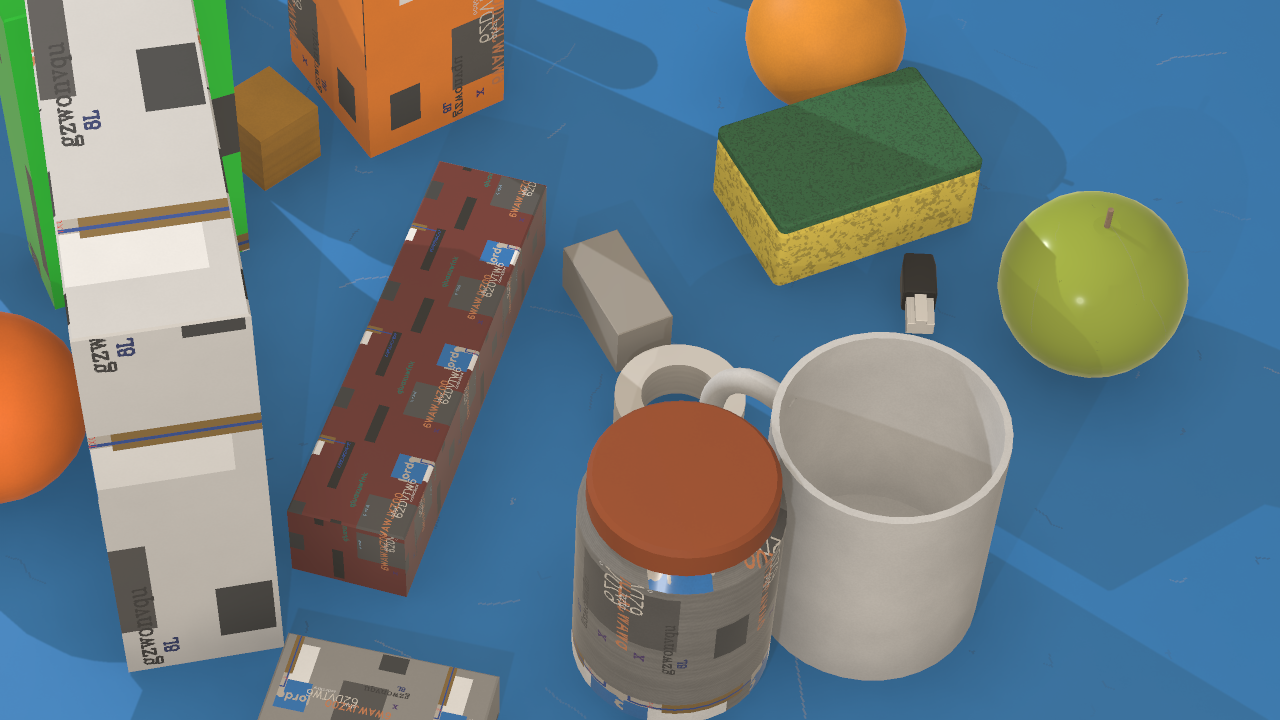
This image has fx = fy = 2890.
1. How far from the camera would you say the box at (418, 381) is?
approximately 45.5 inches
2. How far from the camera would you say the sponge at (845, 175) is?
approximately 48.6 inches
3. How far from the camera would you say the mug at (888, 460) is?
approximately 45.5 inches
4. How far from the camera would you say the spot at (721, 641) is?
approximately 41.8 inches
